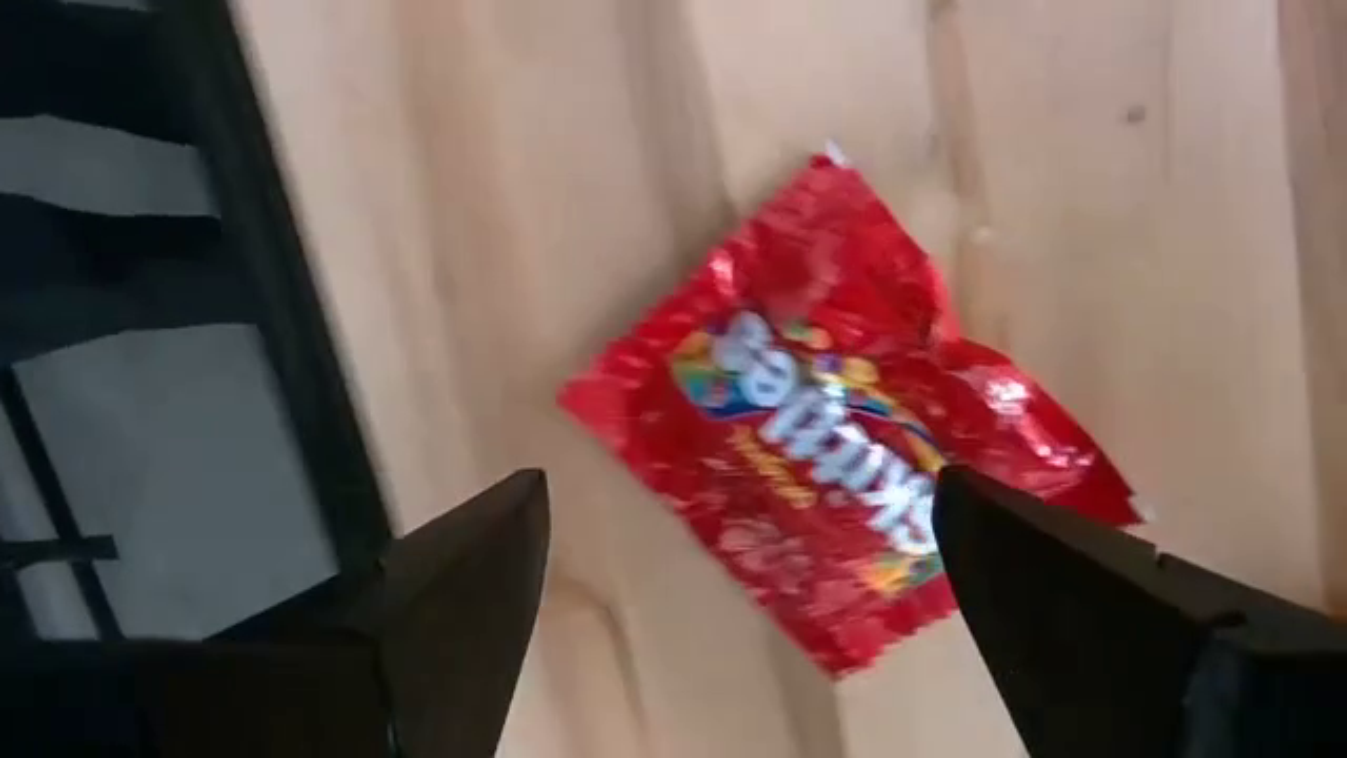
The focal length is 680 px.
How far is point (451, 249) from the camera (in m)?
0.145
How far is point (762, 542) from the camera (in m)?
0.138
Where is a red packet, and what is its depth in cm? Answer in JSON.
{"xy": [845, 495], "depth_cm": 13.1}
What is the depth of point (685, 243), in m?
0.133
